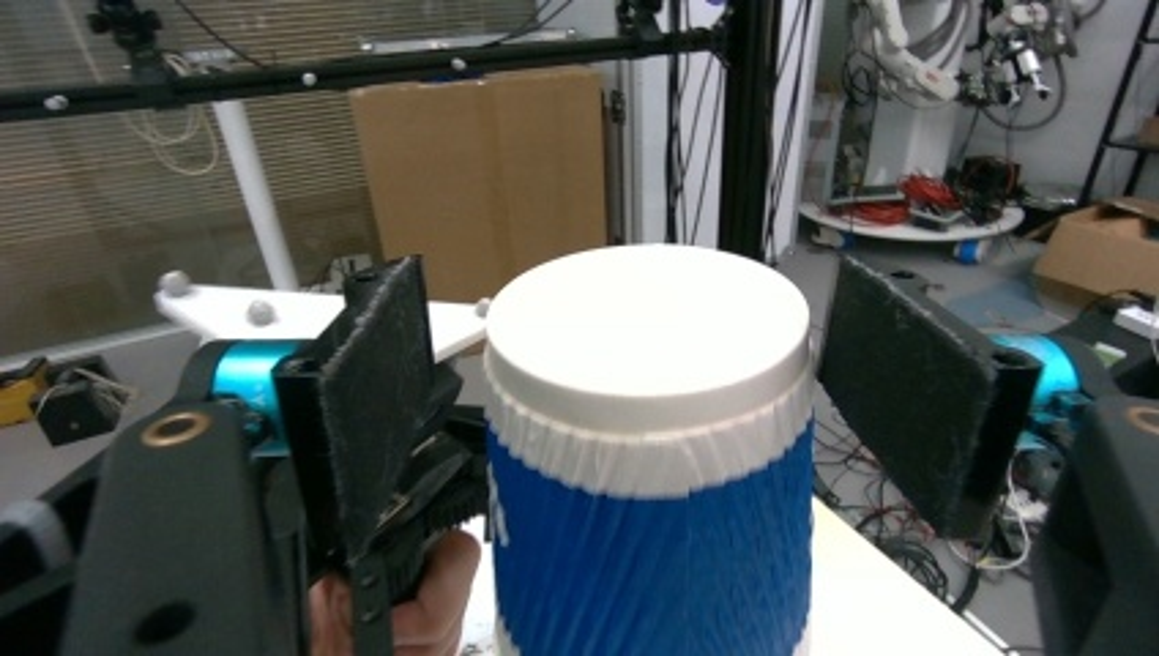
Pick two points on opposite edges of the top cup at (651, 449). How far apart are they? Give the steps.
Real span ≈ 4.6 cm
Edges: (490, 449), (810, 449)
Apparent span = 810 - 490 = 320 px
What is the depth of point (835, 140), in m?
2.733
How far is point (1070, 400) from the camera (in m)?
0.073
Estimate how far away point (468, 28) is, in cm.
208.0
